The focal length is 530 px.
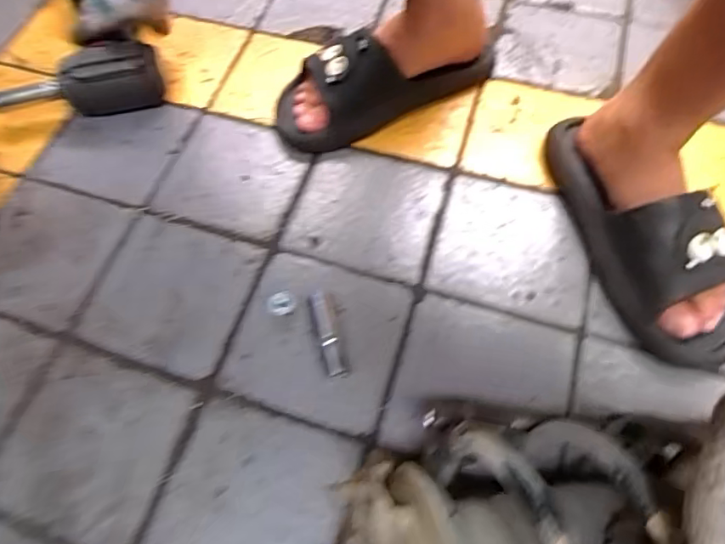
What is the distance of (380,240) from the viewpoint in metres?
0.551

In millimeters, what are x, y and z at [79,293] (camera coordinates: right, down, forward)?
(-290, 22, 529)

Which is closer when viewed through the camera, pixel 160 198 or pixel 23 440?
pixel 23 440

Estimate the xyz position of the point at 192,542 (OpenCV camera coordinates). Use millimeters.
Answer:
(-137, 218, 422)

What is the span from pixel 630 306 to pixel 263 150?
0.408 metres

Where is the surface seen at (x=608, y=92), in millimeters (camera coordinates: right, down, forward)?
(292, -214, 656)

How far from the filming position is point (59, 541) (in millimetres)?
424

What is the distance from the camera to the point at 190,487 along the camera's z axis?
0.443 m

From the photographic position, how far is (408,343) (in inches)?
19.57

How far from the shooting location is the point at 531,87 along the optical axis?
0.655 metres

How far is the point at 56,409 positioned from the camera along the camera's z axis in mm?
478

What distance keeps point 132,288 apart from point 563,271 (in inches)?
16.95

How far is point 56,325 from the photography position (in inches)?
20.15

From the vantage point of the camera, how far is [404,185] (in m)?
0.584

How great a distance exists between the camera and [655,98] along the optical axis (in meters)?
0.459

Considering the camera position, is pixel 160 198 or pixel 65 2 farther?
pixel 65 2

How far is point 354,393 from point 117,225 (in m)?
0.311

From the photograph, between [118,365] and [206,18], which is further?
[206,18]

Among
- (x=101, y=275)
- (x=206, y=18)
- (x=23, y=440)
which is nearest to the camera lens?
(x=23, y=440)

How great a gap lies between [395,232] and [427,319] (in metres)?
0.101

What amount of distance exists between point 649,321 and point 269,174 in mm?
401

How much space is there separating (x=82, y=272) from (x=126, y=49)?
266 millimetres

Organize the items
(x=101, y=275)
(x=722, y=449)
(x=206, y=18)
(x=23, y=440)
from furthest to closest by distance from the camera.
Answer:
(x=206, y=18), (x=101, y=275), (x=23, y=440), (x=722, y=449)
